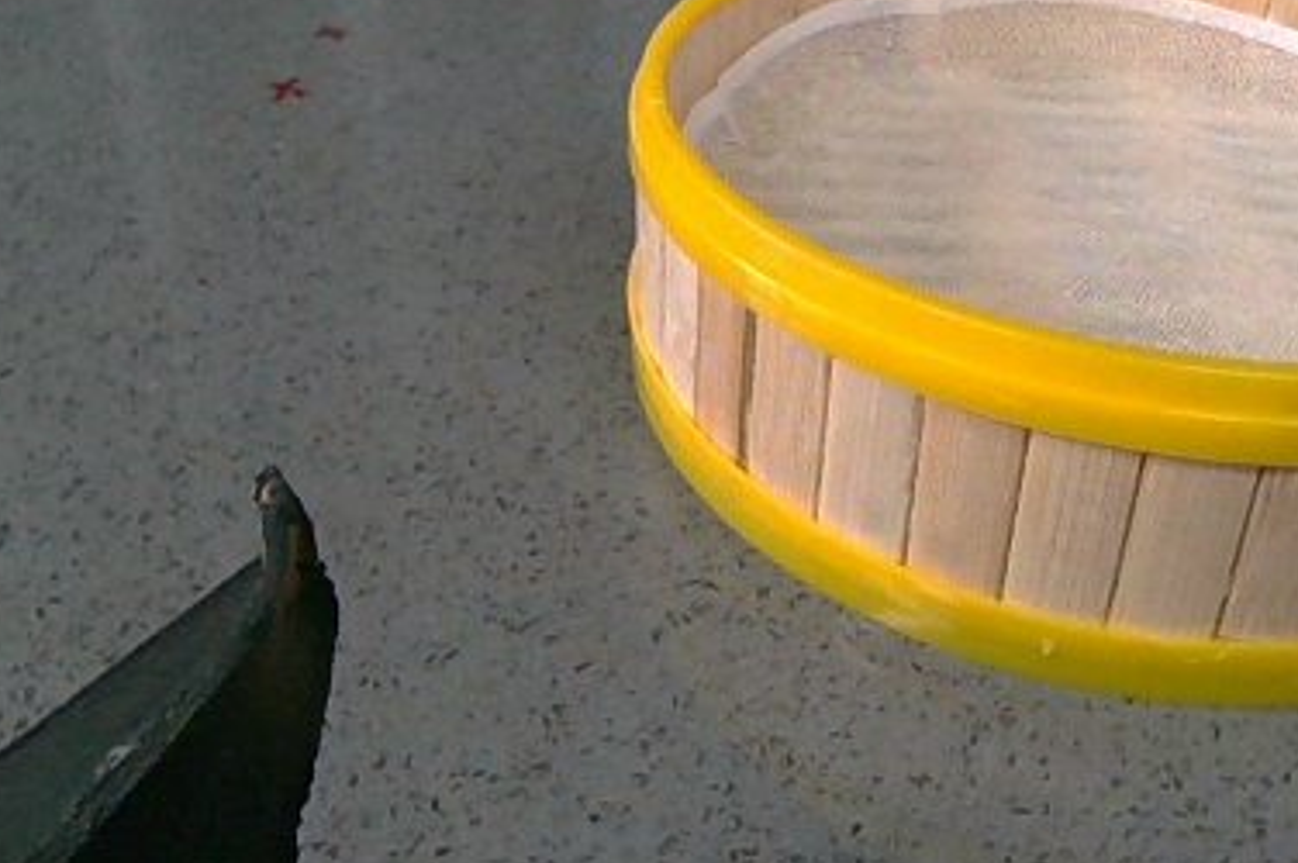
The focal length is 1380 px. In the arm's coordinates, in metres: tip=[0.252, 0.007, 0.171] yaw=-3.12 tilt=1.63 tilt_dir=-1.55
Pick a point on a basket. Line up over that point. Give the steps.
Basket: at (1175, 519)
Going straight down, the gripper lands: below the image
Gap right in the image ≈ 0.056 m
Gap up in the image ≈ 0.097 m
Image right, in the arm's axes = (cos(yaw), sin(yaw)) = (cos(-3.12), sin(-3.12)) = (-1.000, -0.022)
Image up, in the arm's axes = (-sin(yaw), cos(yaw)) = (0.022, -1.000)
Move = gap right × image right + gap up × image up = 0.056 × (-1.000, -0.022) + 0.097 × (0.022, -1.000) = (-0.054, -0.098) m
Target = tip + move = (0.252, 0.007) + (-0.054, -0.098) = (0.198, -0.091) m
Length of the move = √((-0.054)² + (-0.098)²) = 0.112 m
Already lined up (within 0.02 m)? 0.112 ≥ 0.02, so no
